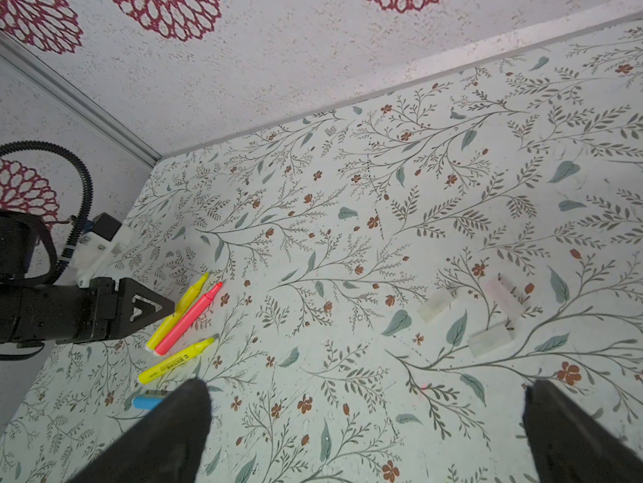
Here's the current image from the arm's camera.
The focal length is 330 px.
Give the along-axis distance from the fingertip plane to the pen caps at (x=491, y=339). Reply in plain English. Ignoring sideways offset, the pen caps at (x=491, y=339) is ahead of the fingertips along the gripper's axis by 14.3 cm.
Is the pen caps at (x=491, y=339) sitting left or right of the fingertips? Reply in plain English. The pen caps at (x=491, y=339) is positioned to the gripper's right.
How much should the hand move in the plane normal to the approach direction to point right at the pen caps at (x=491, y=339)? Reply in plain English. To line the gripper up with the pen caps at (x=491, y=339) in its own frame, it should move 10.7 cm to the right and 13.2 cm down.
